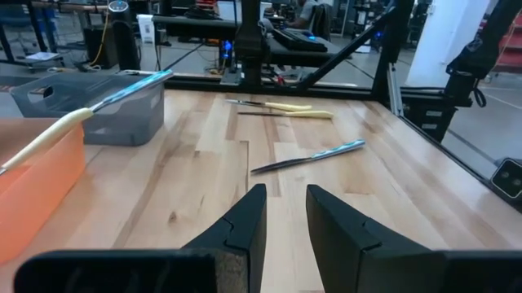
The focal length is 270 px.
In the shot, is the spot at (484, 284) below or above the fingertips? Below
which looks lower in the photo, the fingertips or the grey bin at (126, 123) The fingertips
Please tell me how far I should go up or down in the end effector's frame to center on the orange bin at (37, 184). Down: 6.4 centimeters
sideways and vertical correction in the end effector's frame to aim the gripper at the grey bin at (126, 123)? Left: 22.6 centimeters, then down: 4.6 centimeters
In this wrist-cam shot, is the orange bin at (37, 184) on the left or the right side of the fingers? Left
